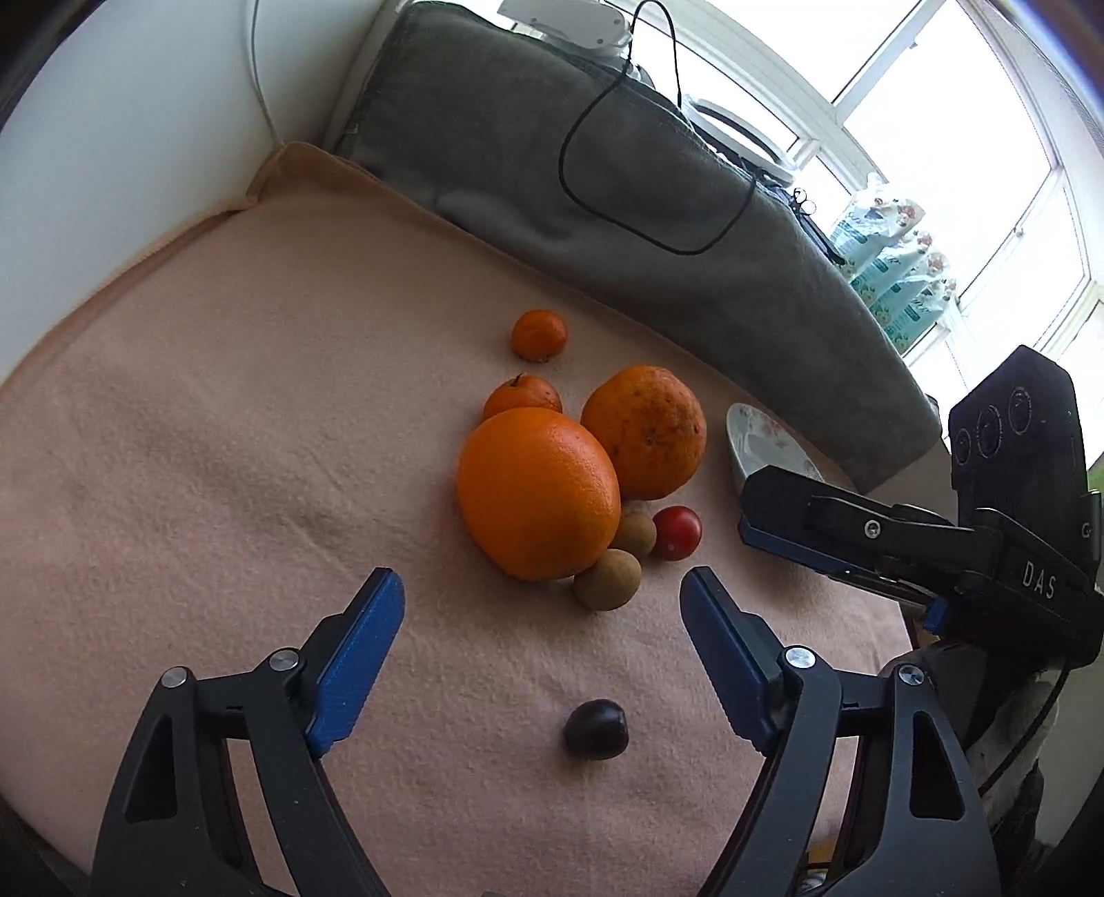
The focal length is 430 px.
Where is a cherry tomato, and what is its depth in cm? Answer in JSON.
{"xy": [678, 532], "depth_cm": 22.0}
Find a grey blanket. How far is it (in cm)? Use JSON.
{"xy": [622, 172], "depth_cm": 27.9}
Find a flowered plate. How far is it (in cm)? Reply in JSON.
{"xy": [756, 430], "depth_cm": 37.6}
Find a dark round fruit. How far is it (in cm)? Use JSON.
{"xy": [595, 728], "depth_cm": 13.2}
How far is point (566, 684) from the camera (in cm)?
15.5
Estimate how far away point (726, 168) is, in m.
0.28
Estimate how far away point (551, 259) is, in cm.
33.6
